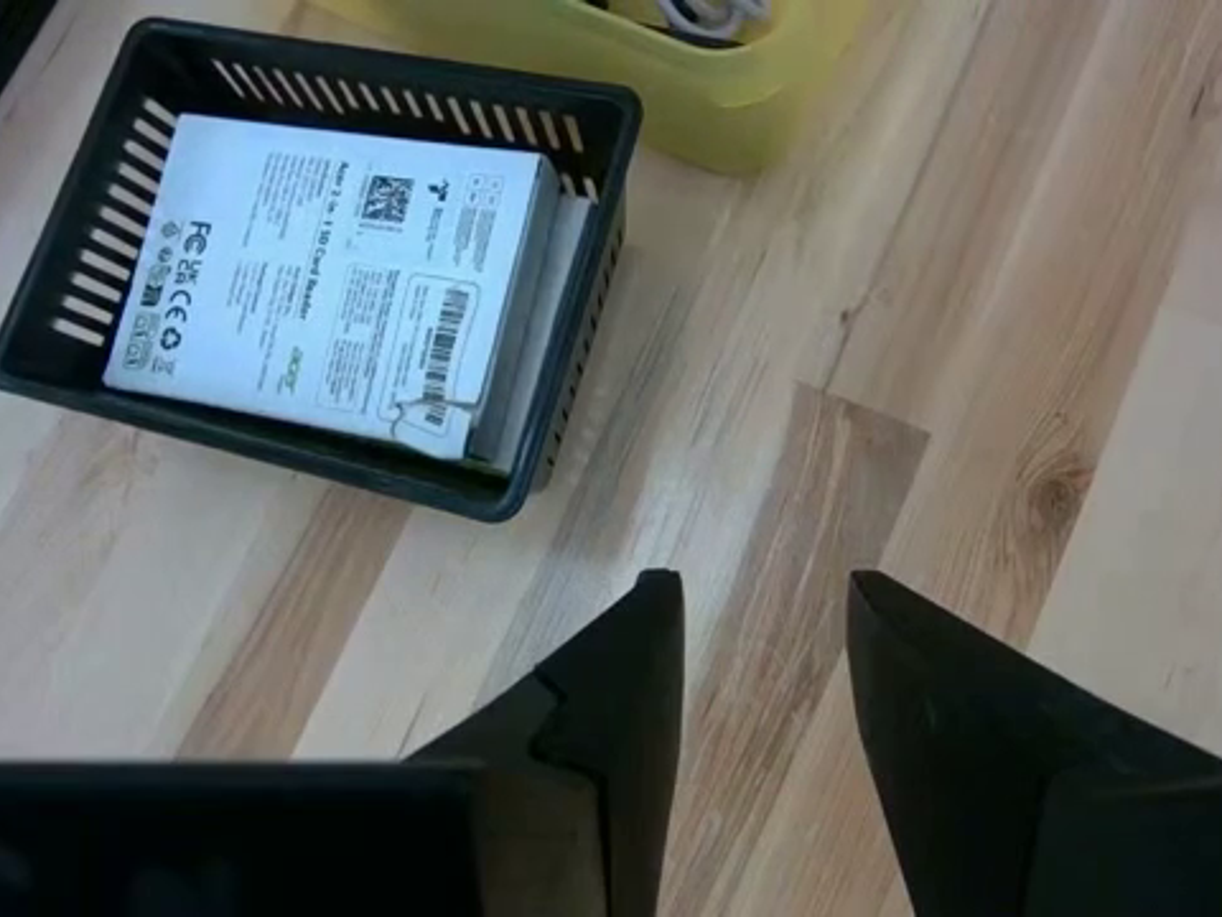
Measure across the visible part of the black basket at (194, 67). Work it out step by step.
Real span ≈ 11.4 cm
Opposite edges: (261, 460), (373, 52)
Span in the image = √((373 − 261)² + (460 − 52)²) = 423 px
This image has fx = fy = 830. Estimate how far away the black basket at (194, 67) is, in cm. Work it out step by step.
Distance from the camera = focal length × real span ÷ span in the image = 830 × 11.4 ÷ 423 = 22.4 cm
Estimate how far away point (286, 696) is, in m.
0.241
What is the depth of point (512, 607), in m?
0.237
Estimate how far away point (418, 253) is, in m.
0.221
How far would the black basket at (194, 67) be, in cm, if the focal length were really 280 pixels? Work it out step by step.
Distance from the camera = focal length × real span ÷ span in the image = 280 × 11.4 ÷ 423 = 7.5 cm
